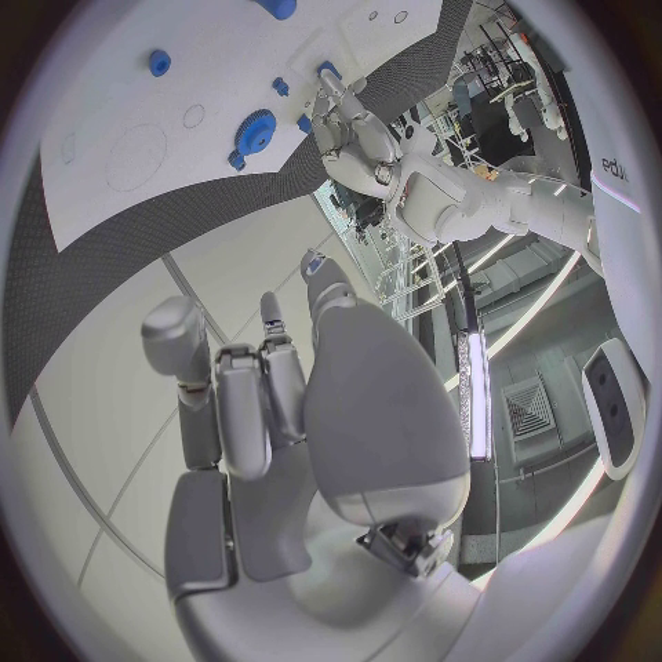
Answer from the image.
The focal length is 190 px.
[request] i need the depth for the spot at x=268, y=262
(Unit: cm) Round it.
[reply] approx. 116 cm
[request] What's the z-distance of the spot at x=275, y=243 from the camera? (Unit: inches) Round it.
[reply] approx. 46 in
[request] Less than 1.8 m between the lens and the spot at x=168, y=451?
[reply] yep
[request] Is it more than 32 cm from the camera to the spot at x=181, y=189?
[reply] nope
